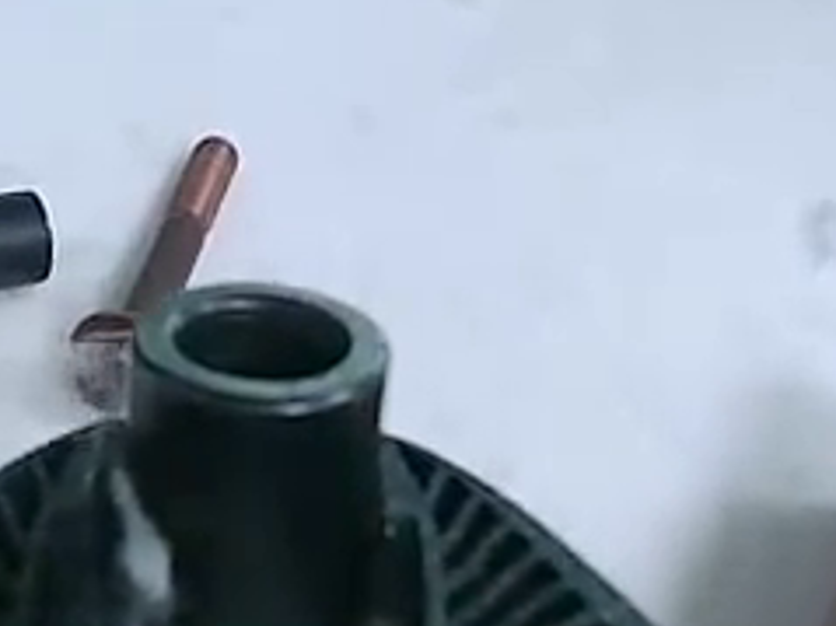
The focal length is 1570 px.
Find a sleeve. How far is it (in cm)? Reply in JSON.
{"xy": [246, 571], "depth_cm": 11.5}
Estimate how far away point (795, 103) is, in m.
0.390
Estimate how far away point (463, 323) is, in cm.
31.1
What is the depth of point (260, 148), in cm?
33.5
